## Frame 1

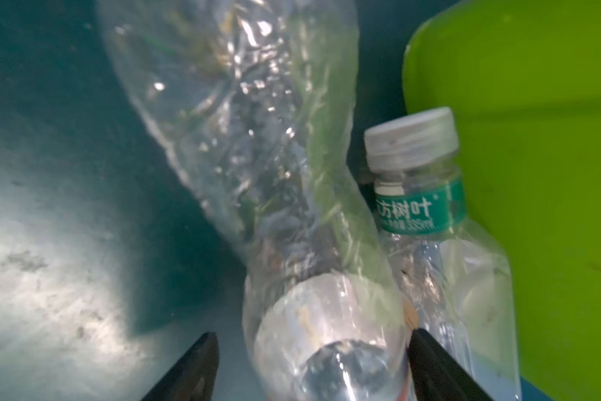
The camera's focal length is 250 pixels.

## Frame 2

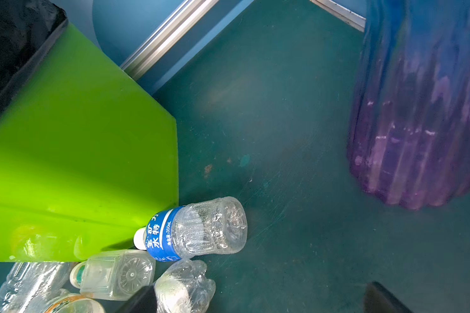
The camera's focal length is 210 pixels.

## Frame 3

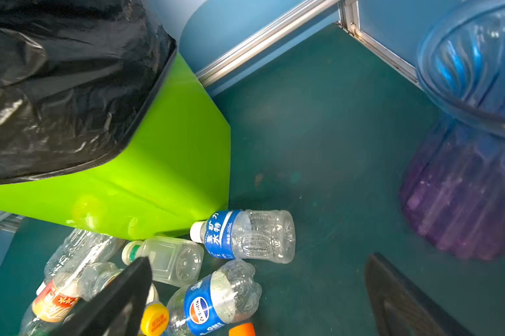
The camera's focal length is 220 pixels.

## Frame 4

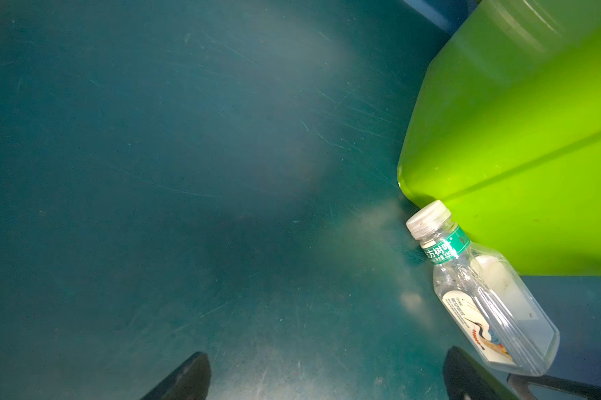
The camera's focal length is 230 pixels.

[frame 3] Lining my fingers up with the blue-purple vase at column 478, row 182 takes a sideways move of 15.5 cm right.
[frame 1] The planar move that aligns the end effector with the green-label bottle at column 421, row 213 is 5.1 cm right and 3.6 cm up.
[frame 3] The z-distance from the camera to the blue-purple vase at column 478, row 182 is 14.8 cm.
